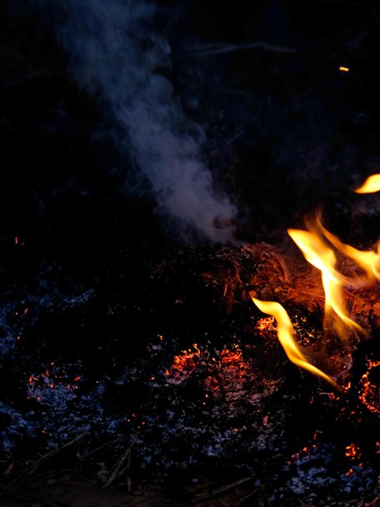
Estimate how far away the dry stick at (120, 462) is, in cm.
234.4
